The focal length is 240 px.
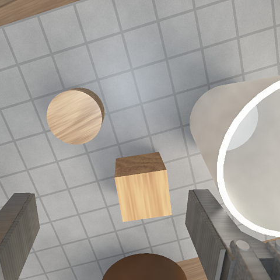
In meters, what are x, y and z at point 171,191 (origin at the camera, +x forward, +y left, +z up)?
(0.215, -0.028, -0.047)

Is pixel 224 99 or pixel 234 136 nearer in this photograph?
pixel 224 99

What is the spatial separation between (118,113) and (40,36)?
0.265 feet

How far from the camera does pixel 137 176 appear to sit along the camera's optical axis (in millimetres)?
167

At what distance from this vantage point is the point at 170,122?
196 mm

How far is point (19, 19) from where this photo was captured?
0.546ft

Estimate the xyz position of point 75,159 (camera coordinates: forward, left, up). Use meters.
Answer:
(0.200, 0.055, -0.017)

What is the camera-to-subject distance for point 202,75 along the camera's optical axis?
187mm

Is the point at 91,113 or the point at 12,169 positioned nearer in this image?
the point at 91,113

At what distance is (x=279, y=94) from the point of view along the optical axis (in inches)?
6.15

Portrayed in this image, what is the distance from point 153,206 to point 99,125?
7.2 cm

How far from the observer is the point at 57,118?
0.164 meters

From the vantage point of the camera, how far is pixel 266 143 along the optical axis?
0.600ft

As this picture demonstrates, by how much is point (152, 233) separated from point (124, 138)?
99 mm

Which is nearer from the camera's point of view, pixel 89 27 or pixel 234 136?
pixel 89 27

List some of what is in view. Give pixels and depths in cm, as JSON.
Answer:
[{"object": "cup", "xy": [261, 150], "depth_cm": 18.3}, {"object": "cylinder", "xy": [75, 115], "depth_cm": 16.4}, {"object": "block", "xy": [142, 187], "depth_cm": 17.0}]

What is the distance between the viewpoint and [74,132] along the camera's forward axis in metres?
0.168

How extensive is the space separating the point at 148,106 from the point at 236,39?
0.269ft
